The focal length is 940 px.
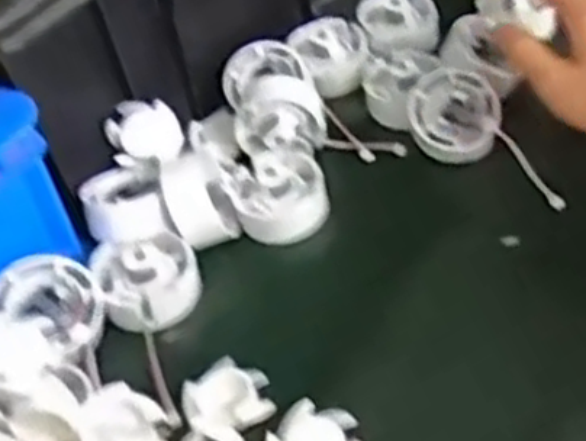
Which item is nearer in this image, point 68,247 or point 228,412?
point 228,412

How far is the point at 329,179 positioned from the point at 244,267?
0.077 metres

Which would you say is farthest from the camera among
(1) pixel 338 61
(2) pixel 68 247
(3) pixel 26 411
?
(1) pixel 338 61

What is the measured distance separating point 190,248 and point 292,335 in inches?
3.08

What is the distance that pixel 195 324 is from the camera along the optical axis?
0.545 meters

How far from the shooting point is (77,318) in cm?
51.9

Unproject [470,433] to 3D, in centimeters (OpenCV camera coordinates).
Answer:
(10.2, 12.1, 54.1)

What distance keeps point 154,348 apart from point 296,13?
27.7cm

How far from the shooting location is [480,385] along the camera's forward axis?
1.779 ft

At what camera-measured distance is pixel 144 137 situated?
0.575 meters

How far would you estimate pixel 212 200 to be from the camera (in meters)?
0.555

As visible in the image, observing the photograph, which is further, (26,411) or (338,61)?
(338,61)

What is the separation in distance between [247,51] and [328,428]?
27.0 cm

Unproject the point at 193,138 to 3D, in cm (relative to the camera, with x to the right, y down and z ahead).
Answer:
(-6.2, -5.3, 61.5)

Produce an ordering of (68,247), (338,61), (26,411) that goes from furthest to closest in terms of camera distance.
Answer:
(338,61), (68,247), (26,411)

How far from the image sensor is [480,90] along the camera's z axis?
567 mm

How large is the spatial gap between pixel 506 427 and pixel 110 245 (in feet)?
0.805

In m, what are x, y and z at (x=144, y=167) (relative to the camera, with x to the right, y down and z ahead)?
(-0.087, -0.032, 0.580)

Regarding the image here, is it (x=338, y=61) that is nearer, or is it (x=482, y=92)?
(x=482, y=92)

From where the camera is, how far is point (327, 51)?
0.639 metres

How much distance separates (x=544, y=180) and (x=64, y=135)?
0.278 metres

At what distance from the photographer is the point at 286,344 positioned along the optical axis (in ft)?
1.845

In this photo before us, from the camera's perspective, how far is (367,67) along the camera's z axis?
0.638 meters
